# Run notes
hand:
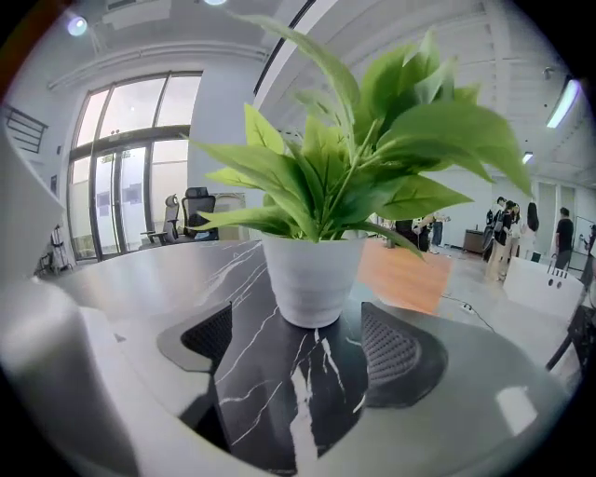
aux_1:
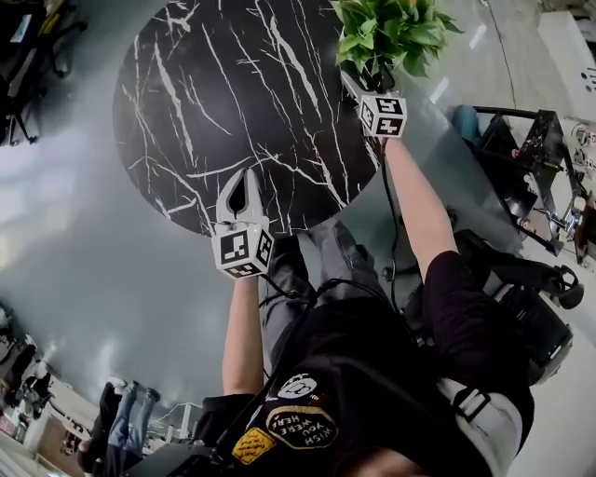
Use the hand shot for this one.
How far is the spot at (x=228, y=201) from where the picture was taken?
~2.57 m
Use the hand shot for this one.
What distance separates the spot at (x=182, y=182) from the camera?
~2.35 m
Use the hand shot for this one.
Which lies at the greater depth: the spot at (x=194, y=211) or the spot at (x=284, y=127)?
the spot at (x=284, y=127)
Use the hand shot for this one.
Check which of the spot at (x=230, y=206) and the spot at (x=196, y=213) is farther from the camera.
the spot at (x=230, y=206)
